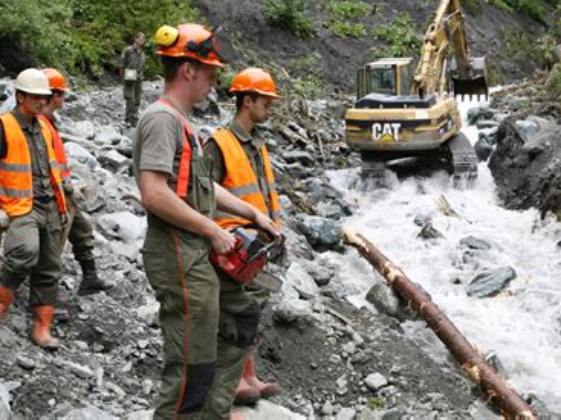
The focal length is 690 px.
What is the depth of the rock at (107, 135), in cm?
874.2
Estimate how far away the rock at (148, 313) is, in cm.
501.6
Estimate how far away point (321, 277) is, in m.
7.19
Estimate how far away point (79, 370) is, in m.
4.06
